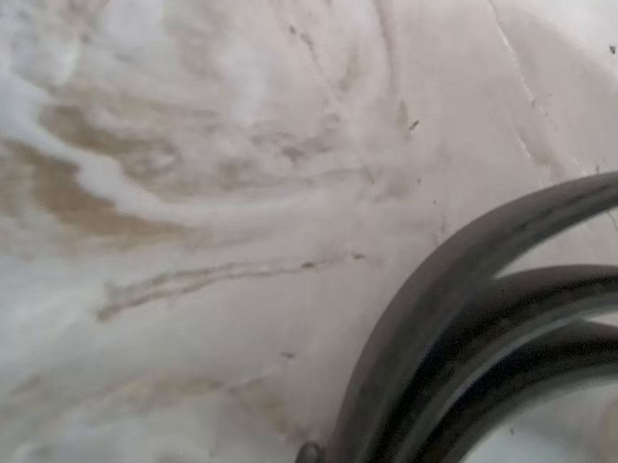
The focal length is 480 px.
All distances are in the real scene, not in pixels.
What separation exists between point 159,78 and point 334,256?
4.6cm

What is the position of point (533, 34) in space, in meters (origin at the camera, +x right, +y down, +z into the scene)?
(0.062, -0.051, 0.123)

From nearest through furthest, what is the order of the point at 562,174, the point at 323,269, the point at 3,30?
the point at 3,30, the point at 323,269, the point at 562,174

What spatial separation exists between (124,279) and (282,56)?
50mm

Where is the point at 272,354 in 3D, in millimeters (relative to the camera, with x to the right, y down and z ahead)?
(-6, 22, 94)

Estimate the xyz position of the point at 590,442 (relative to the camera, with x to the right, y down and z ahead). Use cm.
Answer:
(7.6, 5.3, 12.7)

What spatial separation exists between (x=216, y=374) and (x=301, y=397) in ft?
0.057

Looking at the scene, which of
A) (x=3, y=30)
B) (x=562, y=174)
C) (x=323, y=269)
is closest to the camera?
(x=3, y=30)

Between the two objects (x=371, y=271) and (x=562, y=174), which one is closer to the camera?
(x=371, y=271)

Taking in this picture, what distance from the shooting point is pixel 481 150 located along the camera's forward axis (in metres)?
0.115

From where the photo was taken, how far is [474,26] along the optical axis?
0.379ft

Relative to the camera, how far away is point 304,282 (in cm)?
9.7

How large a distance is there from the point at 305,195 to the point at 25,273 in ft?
0.161

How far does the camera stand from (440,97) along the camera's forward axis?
11.1cm

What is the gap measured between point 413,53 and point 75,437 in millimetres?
97

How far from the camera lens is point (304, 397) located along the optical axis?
96 millimetres

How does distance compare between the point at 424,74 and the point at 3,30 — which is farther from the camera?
the point at 424,74

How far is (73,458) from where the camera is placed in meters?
0.082

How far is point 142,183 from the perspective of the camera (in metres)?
0.086

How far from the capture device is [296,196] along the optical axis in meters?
0.097

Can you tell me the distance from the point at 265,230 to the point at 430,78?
2.08 inches

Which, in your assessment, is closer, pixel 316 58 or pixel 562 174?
pixel 316 58

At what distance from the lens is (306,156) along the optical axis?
0.098 metres
